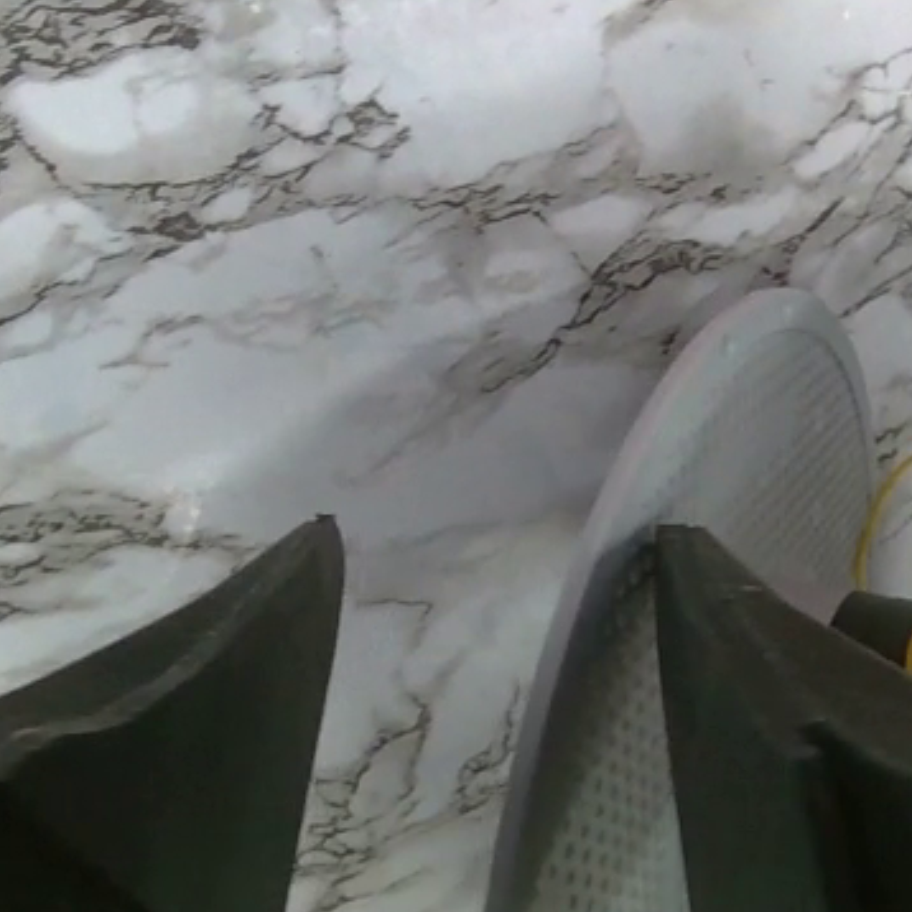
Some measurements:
<question>Advancing 72 mm: do the gripper fingertips stop short of the grey spool near [747, 447]? Return a boolean.</question>
<answer>false</answer>
<question>Would you say the grey spool near [747, 447] is to the right of my fingertips? Return a boolean.</question>
<answer>true</answer>
